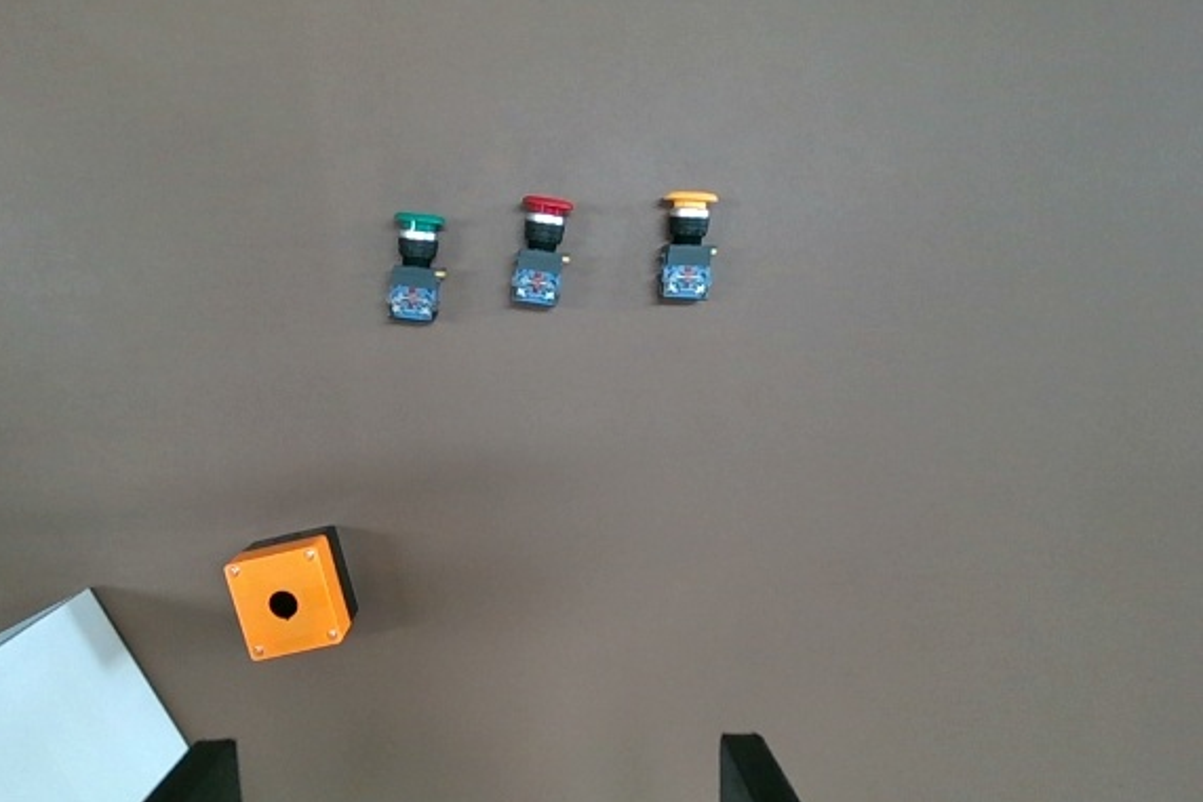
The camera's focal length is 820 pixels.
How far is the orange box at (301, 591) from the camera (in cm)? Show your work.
Actual size ≈ 8.3 cm
Opposite edges: (237, 608), (348, 580)
Apparent size = sqrt((348 - 237)^2 + (608 - 580)^2) = 114 px
Depth = focal length * actual size / apparent size = 820 * 8.3 / 114 = 59.7 cm
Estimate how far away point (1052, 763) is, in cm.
69.7
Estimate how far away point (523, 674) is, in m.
0.682
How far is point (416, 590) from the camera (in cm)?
66.9
